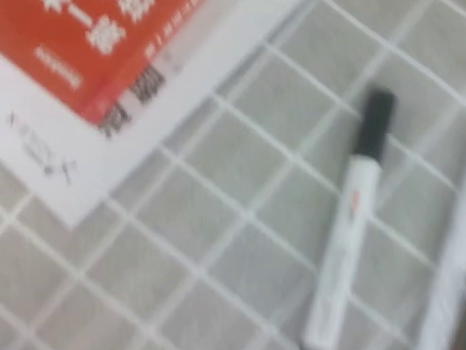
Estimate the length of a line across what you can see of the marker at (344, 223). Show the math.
True span ~ 1.8 cm
Opposite edges: (333, 221), (366, 229)
Span in the image = sqrt((366 - 333)**2 + (229 - 221)**2) = 34 px
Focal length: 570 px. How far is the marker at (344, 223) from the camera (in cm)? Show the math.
Distance = focal length * true span / span in the image = 570 * 1.8 / 34 = 30.2 cm
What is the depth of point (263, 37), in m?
0.305
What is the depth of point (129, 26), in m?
0.298
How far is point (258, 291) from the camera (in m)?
0.294
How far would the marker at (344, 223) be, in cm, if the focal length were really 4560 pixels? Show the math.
Distance = focal length * true span / span in the image = 4560 * 1.8 / 34 = 241.4 cm
